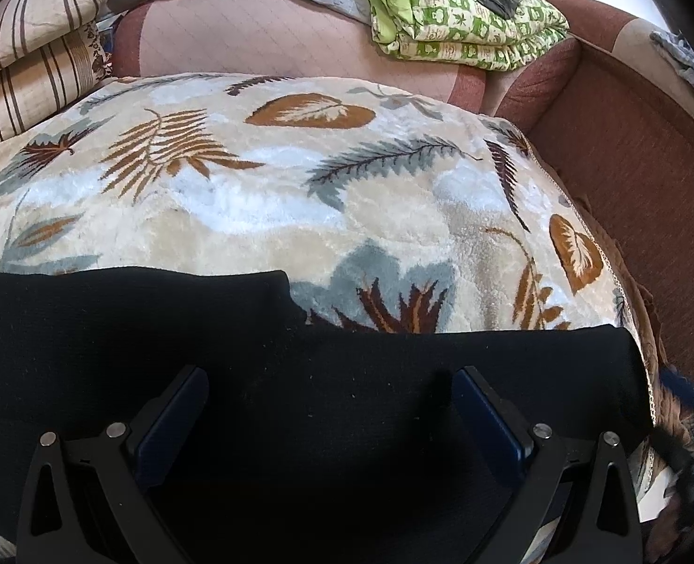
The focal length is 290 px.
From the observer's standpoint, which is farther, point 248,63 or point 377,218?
point 248,63

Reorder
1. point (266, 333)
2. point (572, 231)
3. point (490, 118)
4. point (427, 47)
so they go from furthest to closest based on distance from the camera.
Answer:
point (490, 118), point (427, 47), point (572, 231), point (266, 333)

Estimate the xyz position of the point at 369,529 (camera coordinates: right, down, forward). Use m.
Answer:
(0.010, 0.092, 0.078)

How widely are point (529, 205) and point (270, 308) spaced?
331 mm

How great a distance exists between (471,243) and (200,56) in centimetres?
53.6

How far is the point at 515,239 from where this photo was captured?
181 millimetres

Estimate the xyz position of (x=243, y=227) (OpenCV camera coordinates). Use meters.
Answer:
(-0.061, -0.033, 0.163)

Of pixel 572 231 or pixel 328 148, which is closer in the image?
pixel 328 148

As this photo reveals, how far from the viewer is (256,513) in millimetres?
77

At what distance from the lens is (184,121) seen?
22.2 cm

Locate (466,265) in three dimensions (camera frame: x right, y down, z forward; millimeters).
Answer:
(82, -11, 187)

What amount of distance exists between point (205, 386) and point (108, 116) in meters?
0.338

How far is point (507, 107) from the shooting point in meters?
0.499

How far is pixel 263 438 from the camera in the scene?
0.093 meters

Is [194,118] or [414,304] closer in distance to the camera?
[414,304]

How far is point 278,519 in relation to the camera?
7.6 centimetres

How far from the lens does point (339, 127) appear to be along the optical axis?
27.7 cm

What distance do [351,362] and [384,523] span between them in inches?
2.73

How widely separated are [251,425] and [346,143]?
250mm

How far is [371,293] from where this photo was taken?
0.531ft

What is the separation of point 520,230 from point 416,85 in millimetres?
431

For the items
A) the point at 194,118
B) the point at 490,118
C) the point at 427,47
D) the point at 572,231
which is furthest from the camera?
the point at 490,118

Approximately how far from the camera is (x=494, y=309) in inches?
6.45
